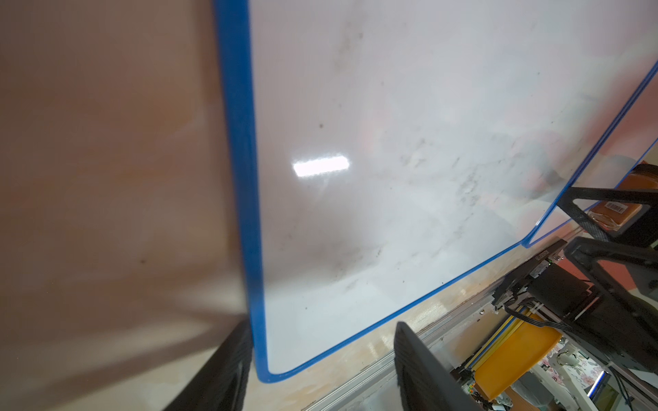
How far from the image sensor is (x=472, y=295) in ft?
0.96

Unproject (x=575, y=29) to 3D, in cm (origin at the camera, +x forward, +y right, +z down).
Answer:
(9.3, 10.2, -6.5)

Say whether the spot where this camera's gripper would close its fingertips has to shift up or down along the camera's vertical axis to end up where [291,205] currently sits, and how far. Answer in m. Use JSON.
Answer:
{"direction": "up", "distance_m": 0.049}

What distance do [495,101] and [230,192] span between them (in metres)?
0.10

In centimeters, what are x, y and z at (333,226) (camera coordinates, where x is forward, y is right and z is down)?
(8.6, 0.3, 0.9)

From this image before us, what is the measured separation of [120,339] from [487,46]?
145 mm

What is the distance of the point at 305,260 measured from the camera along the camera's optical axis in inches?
3.56

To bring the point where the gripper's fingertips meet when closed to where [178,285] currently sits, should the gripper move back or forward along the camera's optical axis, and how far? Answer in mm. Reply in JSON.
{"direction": "back", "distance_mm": 26}

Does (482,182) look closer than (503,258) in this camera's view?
Yes

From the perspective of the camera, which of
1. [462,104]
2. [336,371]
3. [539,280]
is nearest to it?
[462,104]

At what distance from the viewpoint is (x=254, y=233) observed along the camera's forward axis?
0.07 m

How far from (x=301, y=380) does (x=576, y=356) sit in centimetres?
131.7

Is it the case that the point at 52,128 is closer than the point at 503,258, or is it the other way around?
the point at 52,128

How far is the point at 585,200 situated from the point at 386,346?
0.801 feet

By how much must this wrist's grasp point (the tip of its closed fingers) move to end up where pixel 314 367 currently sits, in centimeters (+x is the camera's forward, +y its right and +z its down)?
(5.9, -0.7, 5.3)

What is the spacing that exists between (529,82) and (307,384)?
20.8cm

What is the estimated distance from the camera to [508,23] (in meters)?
0.07

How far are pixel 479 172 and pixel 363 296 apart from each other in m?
0.09

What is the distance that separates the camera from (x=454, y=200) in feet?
0.39

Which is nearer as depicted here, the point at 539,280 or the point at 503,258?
the point at 503,258

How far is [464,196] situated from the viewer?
0.12 metres

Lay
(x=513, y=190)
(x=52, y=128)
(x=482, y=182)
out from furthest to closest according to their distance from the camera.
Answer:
(x=513, y=190)
(x=482, y=182)
(x=52, y=128)

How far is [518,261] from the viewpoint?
32.6 centimetres

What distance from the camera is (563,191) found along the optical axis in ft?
0.76

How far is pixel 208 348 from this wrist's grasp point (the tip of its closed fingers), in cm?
4.7

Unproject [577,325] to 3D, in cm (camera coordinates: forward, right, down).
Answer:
(34.1, 37.5, 17.2)

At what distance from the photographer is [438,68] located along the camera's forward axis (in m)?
0.07
